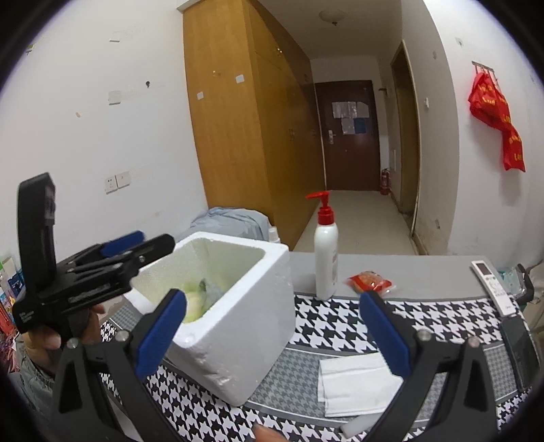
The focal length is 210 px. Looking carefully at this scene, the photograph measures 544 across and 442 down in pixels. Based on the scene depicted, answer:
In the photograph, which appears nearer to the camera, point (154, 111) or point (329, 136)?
point (154, 111)

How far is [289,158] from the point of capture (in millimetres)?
1851

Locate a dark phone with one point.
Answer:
[520, 354]

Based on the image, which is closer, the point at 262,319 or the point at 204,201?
the point at 262,319

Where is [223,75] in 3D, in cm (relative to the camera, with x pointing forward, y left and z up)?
(116.2, 35.6, 112.1)

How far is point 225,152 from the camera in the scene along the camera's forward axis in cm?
144.1

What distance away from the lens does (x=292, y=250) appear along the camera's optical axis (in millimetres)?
2026

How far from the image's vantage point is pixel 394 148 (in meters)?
2.55

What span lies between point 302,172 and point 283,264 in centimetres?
218.5

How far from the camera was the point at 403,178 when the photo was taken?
2.25m

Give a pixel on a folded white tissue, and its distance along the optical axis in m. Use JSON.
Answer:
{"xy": [357, 384], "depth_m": 0.202}

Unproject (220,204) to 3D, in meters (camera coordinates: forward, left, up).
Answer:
(1.671, 0.426, 0.217)

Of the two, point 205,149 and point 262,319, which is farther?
point 205,149

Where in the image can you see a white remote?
[489,282]

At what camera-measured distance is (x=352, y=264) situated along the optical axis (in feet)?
1.50

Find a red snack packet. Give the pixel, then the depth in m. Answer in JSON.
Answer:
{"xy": [370, 281], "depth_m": 0.361}

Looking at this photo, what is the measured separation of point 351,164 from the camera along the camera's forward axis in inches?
135.26

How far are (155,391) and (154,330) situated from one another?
0.926 ft

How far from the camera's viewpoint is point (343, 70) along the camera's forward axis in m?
2.69

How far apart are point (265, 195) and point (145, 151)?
2.956 feet

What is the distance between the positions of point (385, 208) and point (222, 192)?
7.481 feet
